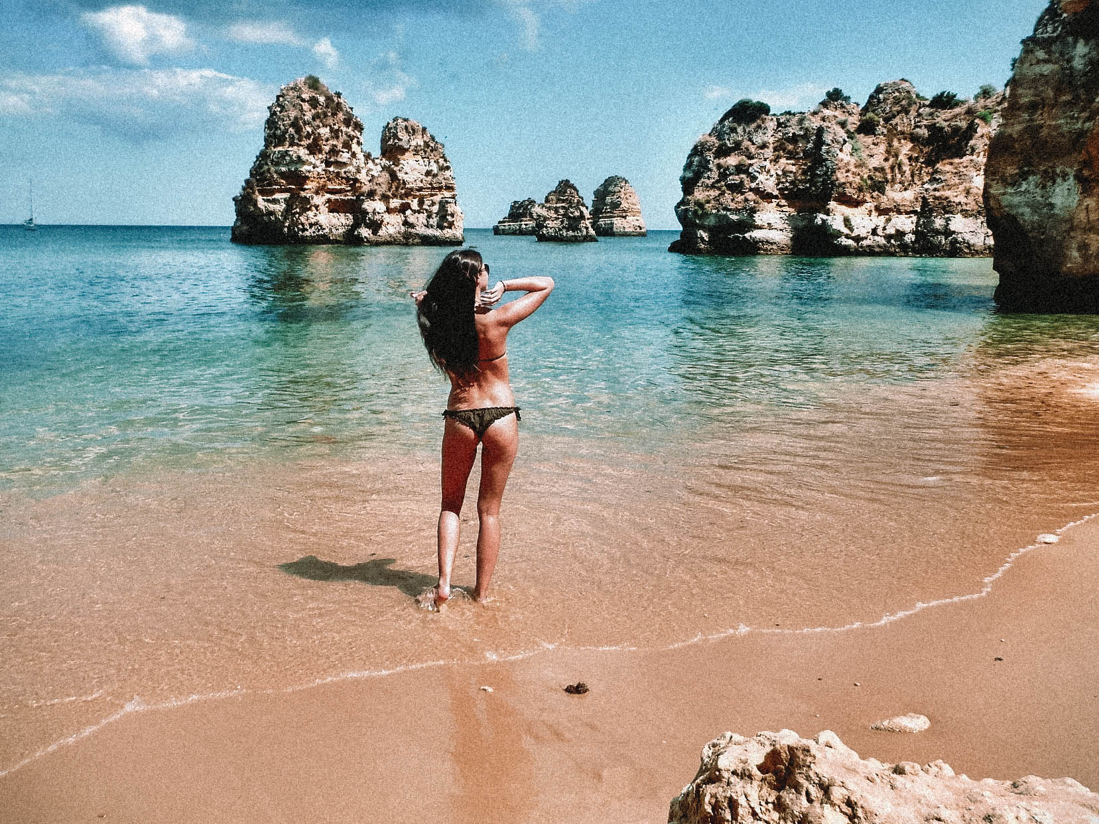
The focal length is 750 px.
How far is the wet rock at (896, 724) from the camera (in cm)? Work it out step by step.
Opposite edges: (870, 725), (930, 725)
Physical size ≈ 24.1 cm
Size in the image = 930 − 870 = 60 px
Depth = focal length × physical size ÷ size in the image = 750 × 24.1 ÷ 60 = 301.2 cm
